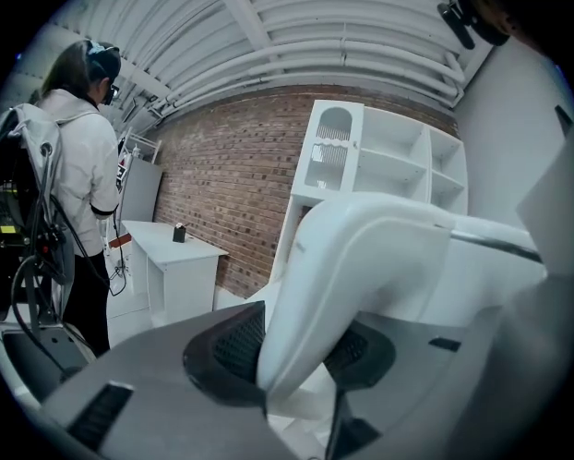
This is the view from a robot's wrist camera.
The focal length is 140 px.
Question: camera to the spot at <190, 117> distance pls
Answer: Roughly 62.6 in from the viewpoint.

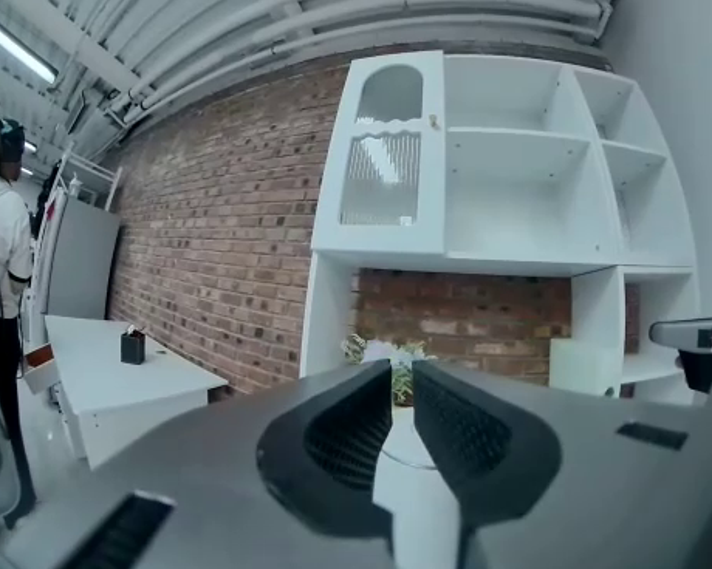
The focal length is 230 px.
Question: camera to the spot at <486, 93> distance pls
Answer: Roughly 21.9 in from the viewpoint.

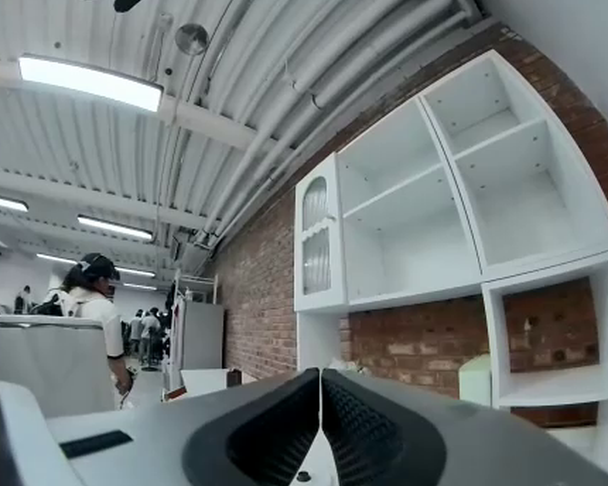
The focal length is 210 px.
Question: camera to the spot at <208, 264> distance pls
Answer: Roughly 180.4 in from the viewpoint.

